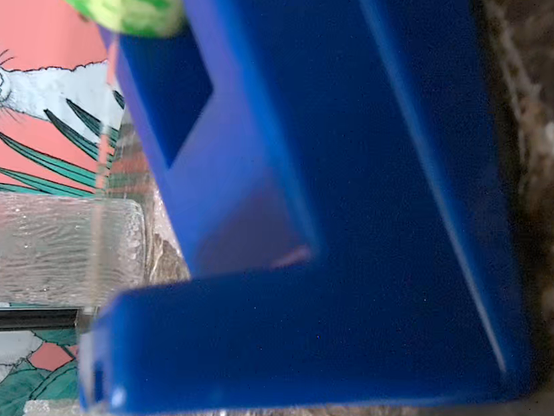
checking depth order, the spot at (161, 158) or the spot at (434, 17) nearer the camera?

spot at (434, 17)

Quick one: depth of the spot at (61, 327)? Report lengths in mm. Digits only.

930

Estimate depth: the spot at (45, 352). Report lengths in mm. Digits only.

897

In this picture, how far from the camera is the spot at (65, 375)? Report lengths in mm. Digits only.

885

